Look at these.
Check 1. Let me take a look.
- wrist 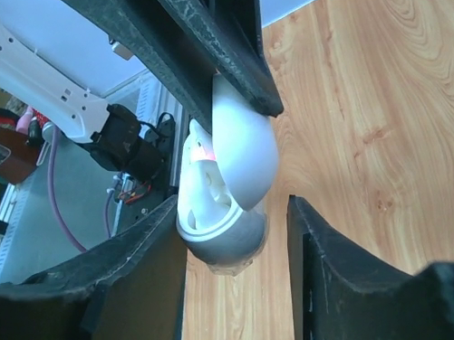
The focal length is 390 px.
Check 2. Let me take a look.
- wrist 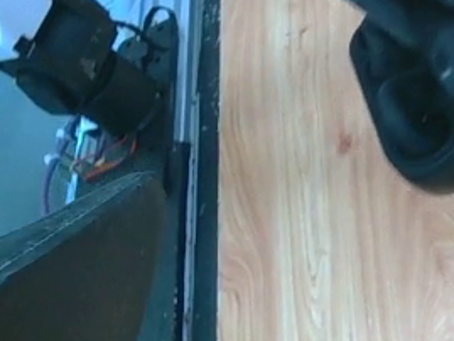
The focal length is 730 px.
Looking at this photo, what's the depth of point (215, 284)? 55.9 centimetres.
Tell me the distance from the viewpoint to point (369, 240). 48.5 centimetres.
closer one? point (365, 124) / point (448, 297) Point (448, 297).
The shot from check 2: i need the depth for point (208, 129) 63.8 centimetres.
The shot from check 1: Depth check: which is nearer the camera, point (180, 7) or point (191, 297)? Point (180, 7).
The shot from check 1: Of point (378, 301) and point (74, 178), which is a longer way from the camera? Point (74, 178).
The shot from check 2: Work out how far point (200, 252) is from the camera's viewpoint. 58.5 centimetres.
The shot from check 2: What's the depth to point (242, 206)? 57.3 centimetres.
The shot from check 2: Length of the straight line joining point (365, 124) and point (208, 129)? 15.9 centimetres.
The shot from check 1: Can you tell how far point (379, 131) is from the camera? 45.7 centimetres.
